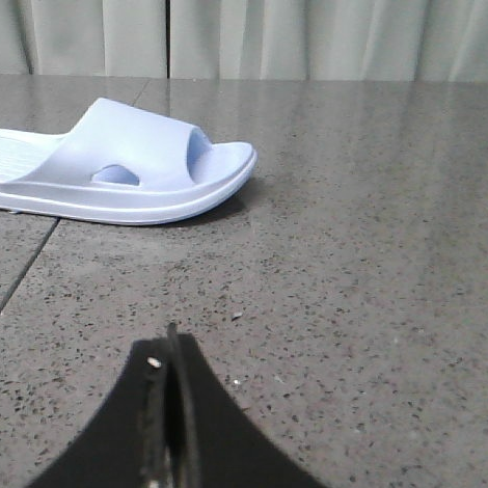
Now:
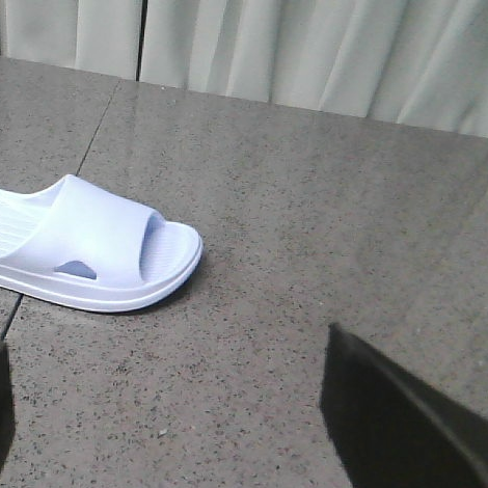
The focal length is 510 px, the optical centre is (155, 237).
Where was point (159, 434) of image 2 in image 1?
[233, 317]
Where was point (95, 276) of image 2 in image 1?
[137, 181]
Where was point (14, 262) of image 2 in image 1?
[45, 174]
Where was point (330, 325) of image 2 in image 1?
[426, 220]
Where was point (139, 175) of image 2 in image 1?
hidden
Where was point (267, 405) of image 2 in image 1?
[366, 287]
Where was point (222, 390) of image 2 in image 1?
[305, 278]
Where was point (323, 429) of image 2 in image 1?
[446, 302]
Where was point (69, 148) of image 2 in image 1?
hidden
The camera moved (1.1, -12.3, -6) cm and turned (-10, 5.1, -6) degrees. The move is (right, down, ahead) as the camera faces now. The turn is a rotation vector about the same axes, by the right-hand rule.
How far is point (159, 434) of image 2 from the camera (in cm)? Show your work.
In image 1: (233, 317)
Lens distortion: small
Corrected for the turn = (233, 317) rotated by (10, -5.1, 6) degrees = (182, 232)
Parallax in y = 232 - 434 = -202 px
Pixels from centre = 232 - 237 = -5 px
Depth = (focal length * move down - pixels from centre * move ahead) / parallax = (510 * (-12.3) - (-5) * (-6)) / (-202) = (-6273 - 30) / (-202) = -6303 / (-202) = 31.2 cm
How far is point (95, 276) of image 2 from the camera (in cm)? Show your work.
In image 1: (137, 181)
Lens distortion: small
Corrected for the turn = (137, 181) rotated by (10, -5.1, 6) degrees = (101, 83)
Parallax in y = 83 - 276 = -193 px
Pixels from centre = 83 - 237 = -154 px
Depth = (focal length * move down - pixels from centre * move ahead) / parallax = (510 * (-12.3) - (-154) * (-6)) / (-193) = (-6273 - 924) / (-193) = -7197 / (-193) = 37.3 cm
